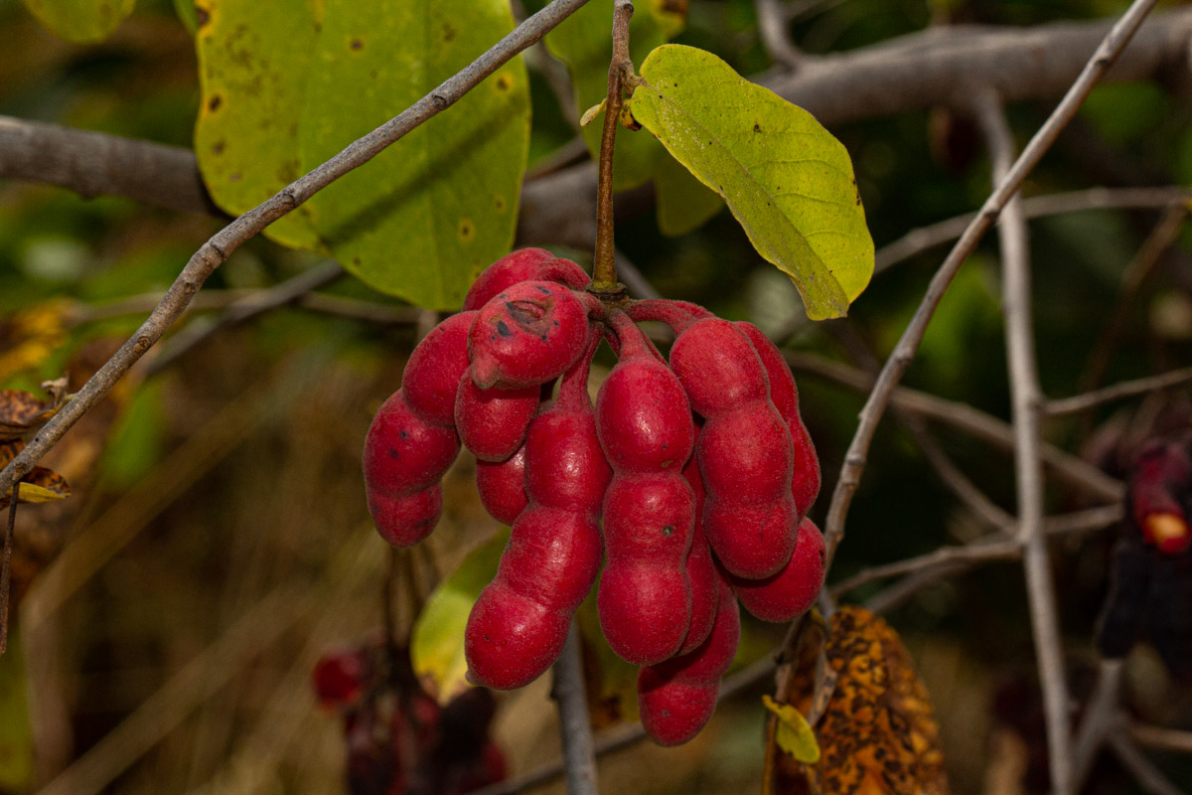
### What distance separates the red fruit cluster near [607, 478] from the camera?
(A) 0.365 m
(B) 0.723 m
(C) 0.093 m
(D) 0.184 m
D

### Need depth of the green leaf near [763, 171] from the camera.
(A) 0.118 m
(B) 0.192 m
B

### Tell me how far into the scene the red berry segment near [546, 545] sits, measured from the camera.
(A) 0.180 m
(B) 0.057 m
(C) 0.101 m
A

### With the point at [620, 528] as zero, what's the depth of the point at [344, 51]?
(A) 0.117 m
(B) 0.054 m
B

